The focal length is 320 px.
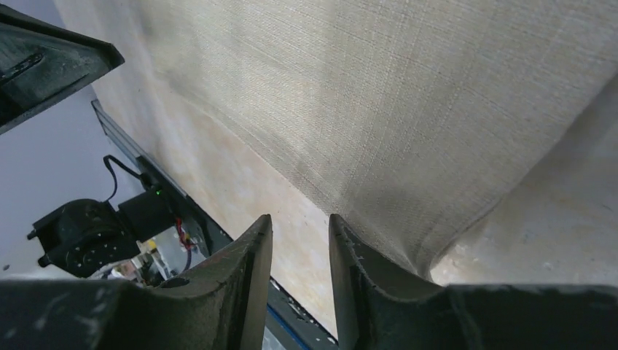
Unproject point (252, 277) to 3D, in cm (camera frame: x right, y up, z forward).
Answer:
(-1.8, -3.1, 9.7)

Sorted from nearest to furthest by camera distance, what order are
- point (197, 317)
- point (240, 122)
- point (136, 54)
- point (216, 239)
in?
point (197, 317) → point (240, 122) → point (136, 54) → point (216, 239)

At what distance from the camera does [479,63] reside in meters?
0.091

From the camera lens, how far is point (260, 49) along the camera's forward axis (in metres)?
0.163

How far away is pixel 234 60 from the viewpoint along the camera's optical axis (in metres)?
0.185

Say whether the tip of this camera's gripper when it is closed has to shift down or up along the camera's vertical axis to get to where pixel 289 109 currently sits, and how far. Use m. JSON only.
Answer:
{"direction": "up", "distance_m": 0.056}

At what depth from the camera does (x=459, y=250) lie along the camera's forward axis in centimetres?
12.9

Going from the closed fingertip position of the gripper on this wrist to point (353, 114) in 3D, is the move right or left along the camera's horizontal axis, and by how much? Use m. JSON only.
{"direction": "right", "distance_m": 0.023}

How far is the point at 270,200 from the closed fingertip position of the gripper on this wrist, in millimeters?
94

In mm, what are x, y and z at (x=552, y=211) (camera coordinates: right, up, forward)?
(76, -11, 97)

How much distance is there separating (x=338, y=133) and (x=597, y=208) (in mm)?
95

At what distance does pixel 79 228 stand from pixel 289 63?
14.02 inches

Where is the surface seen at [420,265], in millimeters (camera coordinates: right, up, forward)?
(51, -41, 145)

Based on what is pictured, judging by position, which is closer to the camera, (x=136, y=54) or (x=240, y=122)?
(x=240, y=122)

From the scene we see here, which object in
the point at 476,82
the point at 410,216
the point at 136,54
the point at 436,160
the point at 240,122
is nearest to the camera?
the point at 476,82

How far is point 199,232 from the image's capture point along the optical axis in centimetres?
41.3

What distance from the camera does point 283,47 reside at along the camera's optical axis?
0.150 m

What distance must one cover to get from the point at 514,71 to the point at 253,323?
107 mm

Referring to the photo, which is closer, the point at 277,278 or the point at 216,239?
the point at 277,278

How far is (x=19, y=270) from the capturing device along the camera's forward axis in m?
0.340

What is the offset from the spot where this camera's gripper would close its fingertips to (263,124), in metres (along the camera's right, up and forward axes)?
(-0.024, 0.053, 0.044)

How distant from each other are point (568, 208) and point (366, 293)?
7.1 centimetres

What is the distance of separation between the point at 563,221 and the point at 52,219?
479mm

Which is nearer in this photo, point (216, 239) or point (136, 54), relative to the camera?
point (136, 54)

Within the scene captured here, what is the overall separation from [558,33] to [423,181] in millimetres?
62

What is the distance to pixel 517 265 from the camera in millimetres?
114

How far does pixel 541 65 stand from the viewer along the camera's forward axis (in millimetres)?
81
